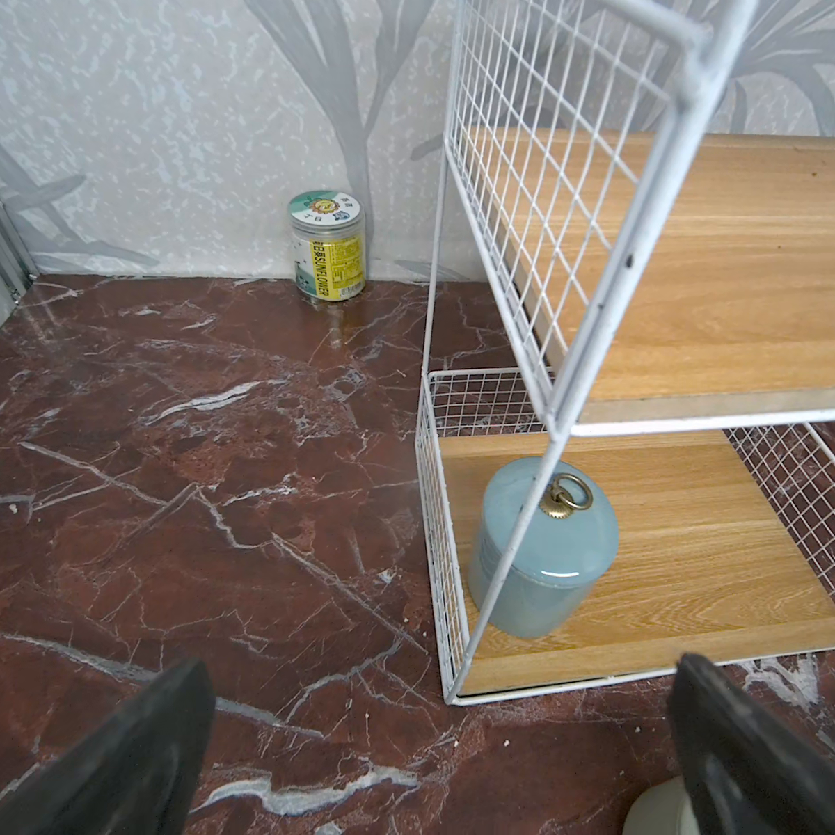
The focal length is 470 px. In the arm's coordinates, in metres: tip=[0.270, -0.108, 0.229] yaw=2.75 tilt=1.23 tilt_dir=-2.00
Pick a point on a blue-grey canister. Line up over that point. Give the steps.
Blue-grey canister: pixel (568, 549)
Going straight down, the gripper lands at: (389, 813)
Gap right in the picture: about 0.087 m
Gap up in the picture: about 0.100 m
Picture right, in the arm's axes = (cos(yaw), sin(yaw)) = (cos(2.75), sin(2.75)) = (-0.924, 0.382)
Picture up, in the arm's axes = (-sin(yaw), cos(yaw)) = (-0.382, -0.924)
Move = gap right * picture right + gap up * picture up = 0.087 * (-0.924, 0.382) + 0.100 * (-0.382, -0.924) = (-0.119, -0.059) m
Target = tip + move = (0.270, -0.108) + (-0.119, -0.059) = (0.151, -0.167) m
Length of the move = sqrt((-0.119)^2 + (-0.059)^2) = 0.133 m
Lined up before the move (within 0.02 m)? 0.133 >= 0.02, so no
